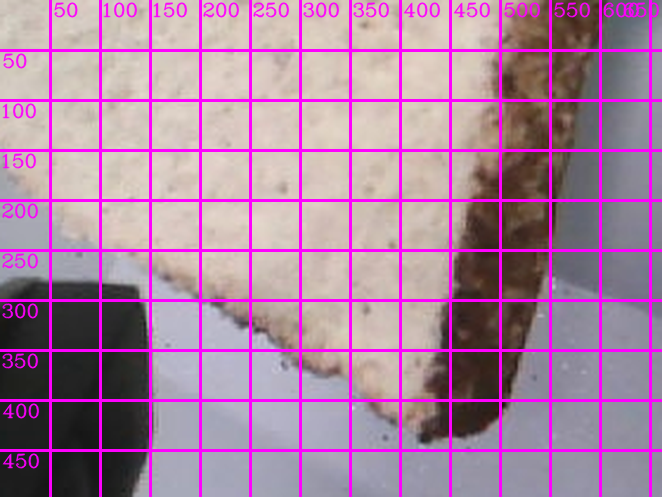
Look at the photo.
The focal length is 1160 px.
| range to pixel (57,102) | 7.6 inches |
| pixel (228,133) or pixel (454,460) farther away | pixel (454,460) |
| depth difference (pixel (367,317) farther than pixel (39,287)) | 1.5 inches |
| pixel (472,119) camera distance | 5.4 inches |
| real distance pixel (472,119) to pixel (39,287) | 2.1 inches |
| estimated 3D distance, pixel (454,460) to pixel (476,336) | 2.8 inches |
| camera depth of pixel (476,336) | 5.6 inches |
